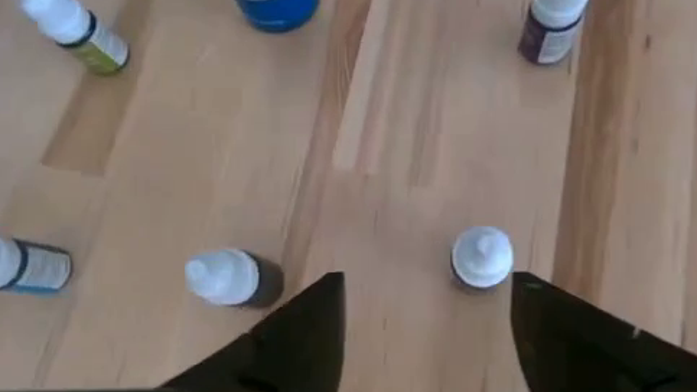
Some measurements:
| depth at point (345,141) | 7 in |
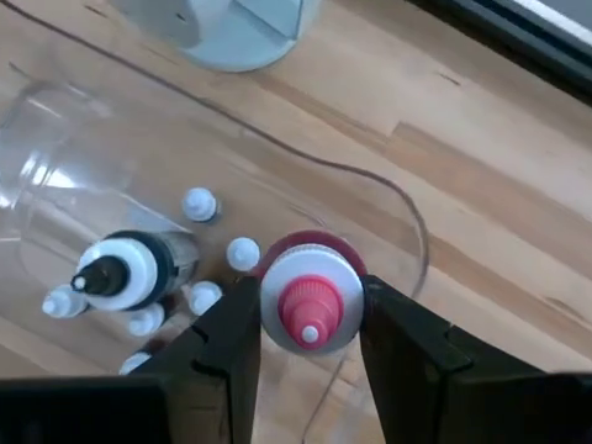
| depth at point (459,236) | 10 in |
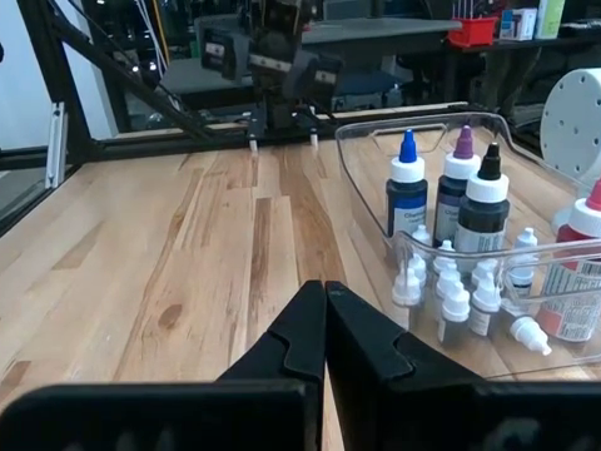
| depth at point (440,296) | 11 in |
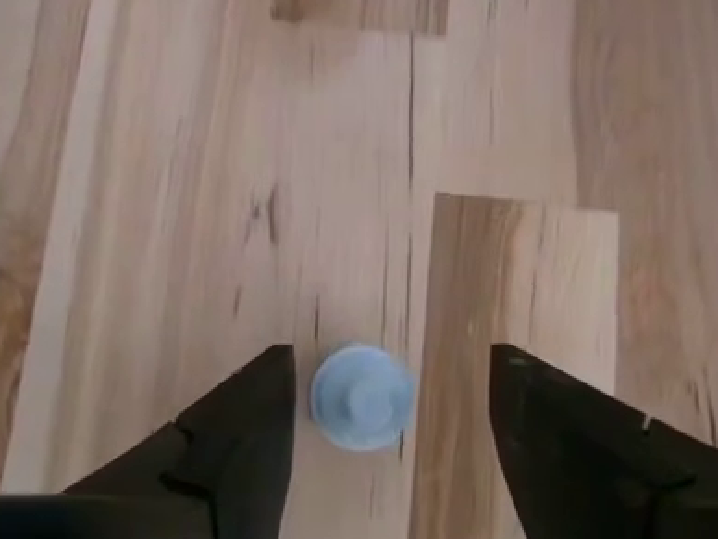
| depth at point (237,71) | 6 in |
